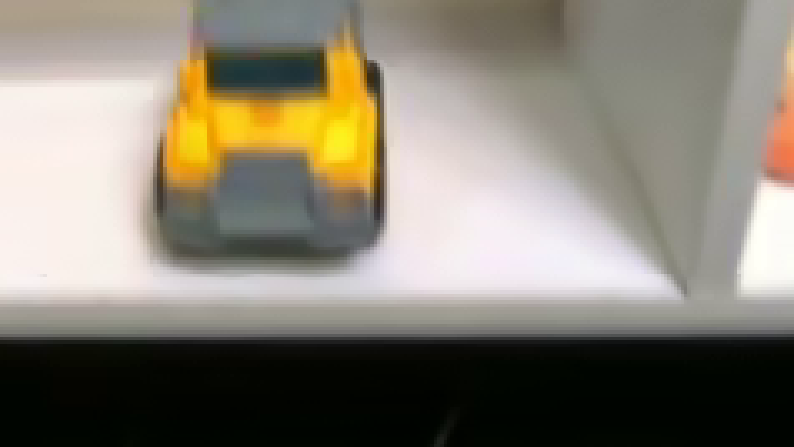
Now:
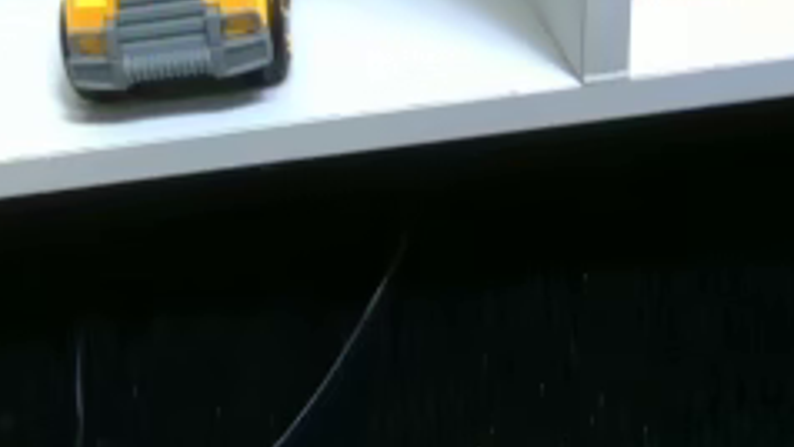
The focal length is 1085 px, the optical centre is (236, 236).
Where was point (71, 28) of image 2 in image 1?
[170, 174]
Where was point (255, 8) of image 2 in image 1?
[361, 182]
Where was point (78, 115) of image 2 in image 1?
[165, 255]
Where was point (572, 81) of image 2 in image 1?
[676, 294]
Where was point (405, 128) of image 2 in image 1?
[499, 318]
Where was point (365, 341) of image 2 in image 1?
out of view
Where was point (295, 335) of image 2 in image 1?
out of view
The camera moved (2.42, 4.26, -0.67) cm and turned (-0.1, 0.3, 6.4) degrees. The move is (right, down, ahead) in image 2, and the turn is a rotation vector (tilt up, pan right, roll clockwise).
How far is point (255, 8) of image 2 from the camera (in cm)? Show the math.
Same point in image 1: (361, 182)
Lens distortion: small
Corrected for the turn = (361, 182) rotated by (0.1, -0.3, -6.4) degrees = (348, 167)
Shift in y = 167 - 8 = 159 px
Pixels from centre = 167 - 236 = -69 px
Depth = (focal length * move down - pixels from centre * move ahead) / shift = (1085 * 4.26 - (-69) * (-0.67)) / 159 = (4622.1 - 46.23) / 159 = 4575.87 / 159 = 28.8 cm
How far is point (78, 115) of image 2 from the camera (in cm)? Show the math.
Same point in image 1: (165, 255)
Lens distortion: small
Corrected for the turn = (165, 255) rotated by (0.1, -0.3, -6.4) degrees = (162, 261)
Shift in y = 261 - 115 = 146 px
Pixels from centre = 261 - 236 = 25 px
Depth = (focal length * move down - pixels from centre * move ahead) / shift = (1085 * 4.26 - 25 * (-0.67)) / 146 = (4622.1 - (-16.75)) / 146 = 4638.85 / 146 = 31.8 cm
